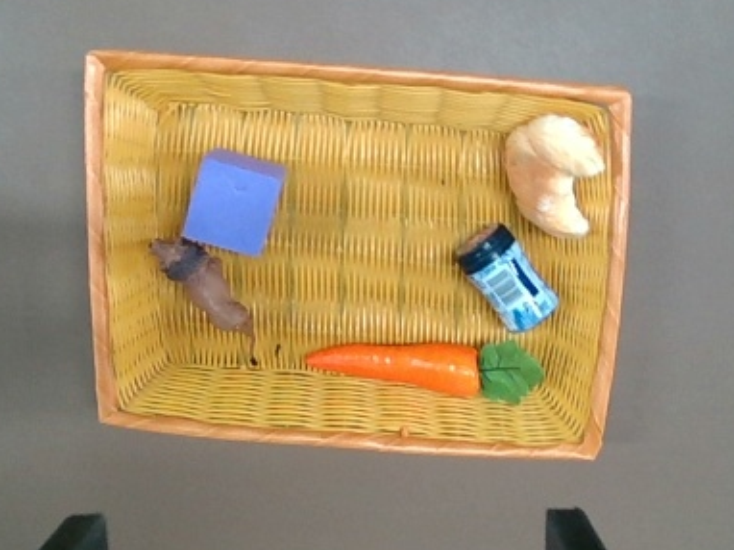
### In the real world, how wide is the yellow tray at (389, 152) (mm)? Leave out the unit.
393

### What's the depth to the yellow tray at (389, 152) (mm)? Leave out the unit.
594

